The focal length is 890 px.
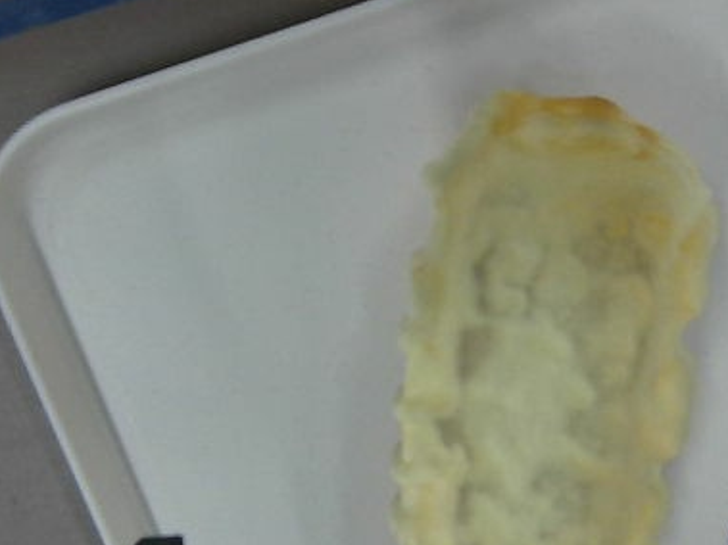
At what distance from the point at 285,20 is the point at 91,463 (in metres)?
0.130

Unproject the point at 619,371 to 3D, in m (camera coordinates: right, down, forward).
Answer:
(0.056, 0.022, 0.197)

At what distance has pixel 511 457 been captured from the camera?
205 mm

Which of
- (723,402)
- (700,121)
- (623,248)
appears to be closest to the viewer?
(623,248)

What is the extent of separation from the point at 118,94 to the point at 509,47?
98mm

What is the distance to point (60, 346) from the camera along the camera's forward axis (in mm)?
243

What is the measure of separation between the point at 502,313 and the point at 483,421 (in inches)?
1.01

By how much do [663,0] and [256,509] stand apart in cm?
17.4

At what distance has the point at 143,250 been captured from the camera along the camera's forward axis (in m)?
0.236

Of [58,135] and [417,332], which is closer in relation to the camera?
[417,332]

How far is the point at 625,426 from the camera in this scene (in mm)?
200

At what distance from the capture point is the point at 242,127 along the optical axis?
226 millimetres

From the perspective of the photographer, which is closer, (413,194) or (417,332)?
(417,332)

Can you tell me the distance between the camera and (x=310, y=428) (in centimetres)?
24.9

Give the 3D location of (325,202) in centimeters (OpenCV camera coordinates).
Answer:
(-1.0, -1.8, 23.2)

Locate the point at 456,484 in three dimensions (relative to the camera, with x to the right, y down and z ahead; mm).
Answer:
(21, 49, 209)

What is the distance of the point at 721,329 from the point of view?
239 mm

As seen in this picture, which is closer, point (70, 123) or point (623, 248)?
point (623, 248)

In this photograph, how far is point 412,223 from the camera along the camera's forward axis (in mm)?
233

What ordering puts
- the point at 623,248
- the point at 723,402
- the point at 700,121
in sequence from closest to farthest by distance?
the point at 623,248, the point at 700,121, the point at 723,402

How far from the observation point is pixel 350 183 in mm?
230

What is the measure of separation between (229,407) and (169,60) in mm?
94

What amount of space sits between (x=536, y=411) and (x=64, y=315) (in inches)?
4.99
